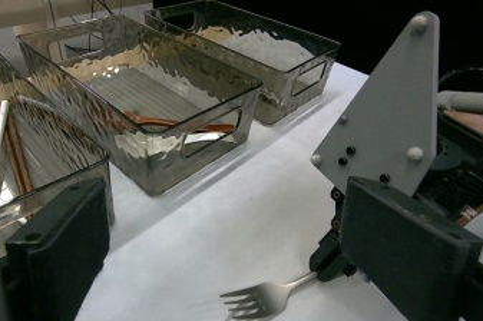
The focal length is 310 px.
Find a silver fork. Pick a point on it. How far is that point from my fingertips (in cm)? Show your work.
Where the fingertips would meet: pixel (227, 192), depth: about 11.4 cm
Silver fork: pixel (260, 303), depth: about 23.4 cm
Forward = object depth - fingertip depth = 23.4 - 11.4 = 12.0 cm
Right of the fingertips: about 3.5 cm
Down from the fingertips: about 9.1 cm
Straight-line distance = sqrt(forward^2 + right^2 + down^2) = sqrt(12.0^2 + 3.5^2 + 9.1^2) = 15.5 cm
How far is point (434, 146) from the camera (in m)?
0.13
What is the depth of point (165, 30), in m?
0.45
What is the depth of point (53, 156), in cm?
32.2
